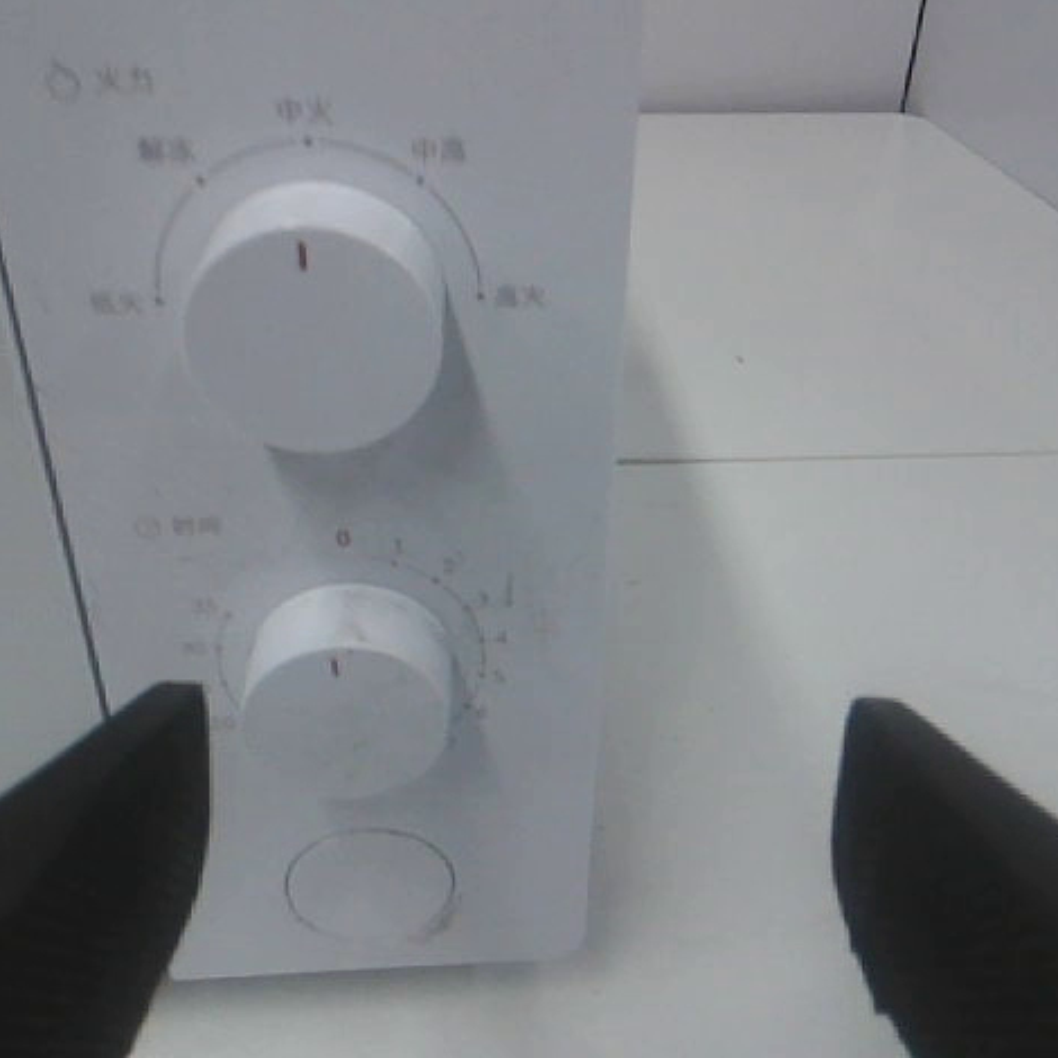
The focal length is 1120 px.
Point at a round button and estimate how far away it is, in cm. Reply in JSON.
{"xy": [370, 883], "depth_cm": 23.9}
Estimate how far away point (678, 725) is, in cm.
34.7
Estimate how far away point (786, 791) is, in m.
0.326
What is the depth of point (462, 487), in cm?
19.1
